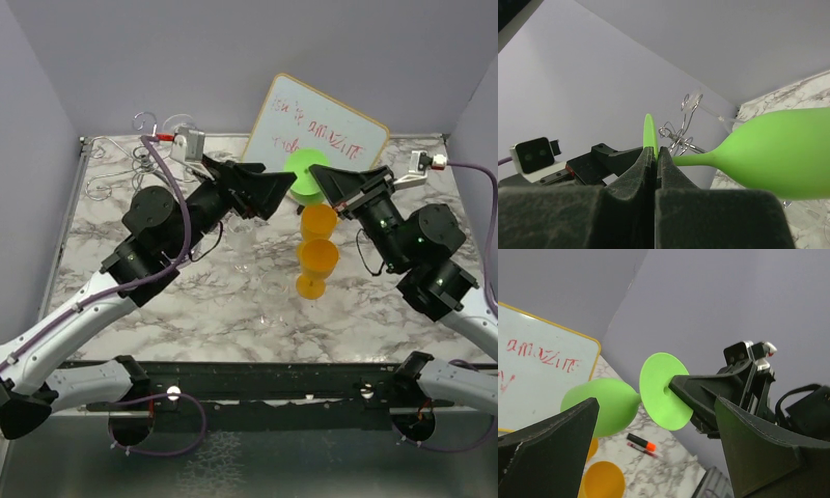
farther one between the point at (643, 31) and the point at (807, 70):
the point at (643, 31)
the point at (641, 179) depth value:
8.6 centimeters
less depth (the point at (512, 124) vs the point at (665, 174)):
the point at (665, 174)
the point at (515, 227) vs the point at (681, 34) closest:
the point at (515, 227)
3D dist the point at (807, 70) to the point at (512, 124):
98.7 centimeters
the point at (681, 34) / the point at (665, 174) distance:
74.9 centimeters
